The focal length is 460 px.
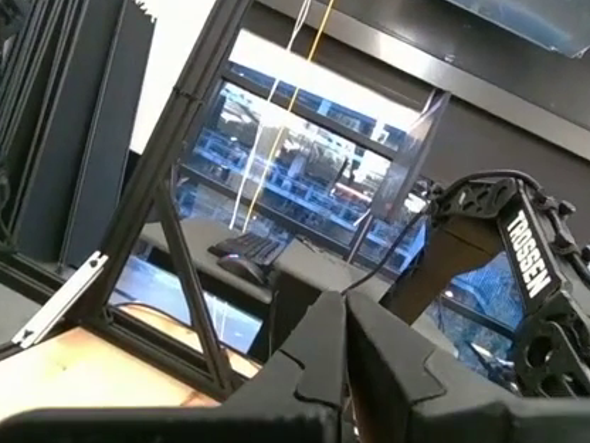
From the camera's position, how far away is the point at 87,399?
19.21 inches

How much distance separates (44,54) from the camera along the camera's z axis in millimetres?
2361

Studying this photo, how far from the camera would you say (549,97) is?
3.129 metres

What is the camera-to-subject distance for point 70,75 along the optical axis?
2.389m

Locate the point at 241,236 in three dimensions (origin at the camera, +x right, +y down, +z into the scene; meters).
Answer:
(-0.155, 0.044, 1.346)

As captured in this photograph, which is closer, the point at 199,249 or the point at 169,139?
the point at 169,139

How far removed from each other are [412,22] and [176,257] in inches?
122.15

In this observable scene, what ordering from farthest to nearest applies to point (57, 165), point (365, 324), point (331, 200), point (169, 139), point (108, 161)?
point (331, 200) → point (108, 161) → point (57, 165) → point (169, 139) → point (365, 324)

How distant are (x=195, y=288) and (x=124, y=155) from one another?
2.651m

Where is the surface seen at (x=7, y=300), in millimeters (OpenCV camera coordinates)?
(-372, 102, 595)

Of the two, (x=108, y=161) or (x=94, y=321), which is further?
(x=108, y=161)

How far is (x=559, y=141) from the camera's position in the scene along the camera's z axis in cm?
313.4

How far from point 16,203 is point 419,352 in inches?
106.81

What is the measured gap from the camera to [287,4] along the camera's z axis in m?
3.236

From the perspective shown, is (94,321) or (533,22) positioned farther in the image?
(533,22)

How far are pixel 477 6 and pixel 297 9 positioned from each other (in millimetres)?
1192

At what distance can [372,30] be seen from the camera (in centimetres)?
321.7

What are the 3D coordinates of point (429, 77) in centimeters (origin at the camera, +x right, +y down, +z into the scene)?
(93.5, -100.2, 319.6)

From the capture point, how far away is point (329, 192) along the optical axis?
3382 mm

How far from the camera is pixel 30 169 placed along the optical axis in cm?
235.9

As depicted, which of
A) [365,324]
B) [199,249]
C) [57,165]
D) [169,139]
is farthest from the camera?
[57,165]

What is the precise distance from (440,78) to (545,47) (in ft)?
2.184

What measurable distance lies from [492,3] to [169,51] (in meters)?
2.056
